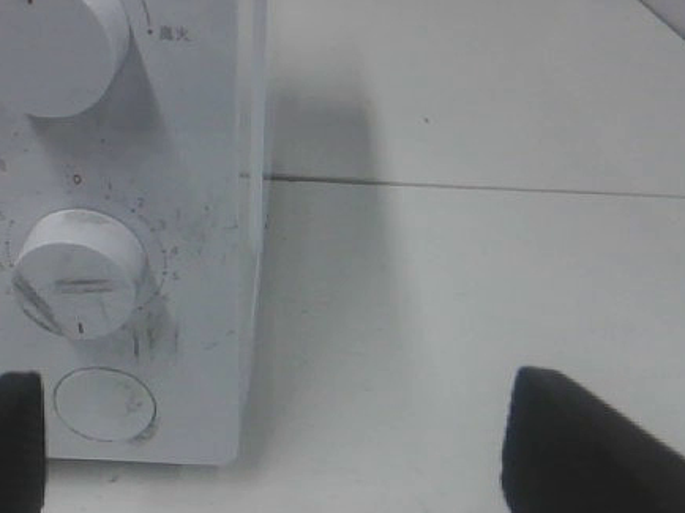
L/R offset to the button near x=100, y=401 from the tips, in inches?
2.3 in left
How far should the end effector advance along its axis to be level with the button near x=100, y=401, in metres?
0.135 m
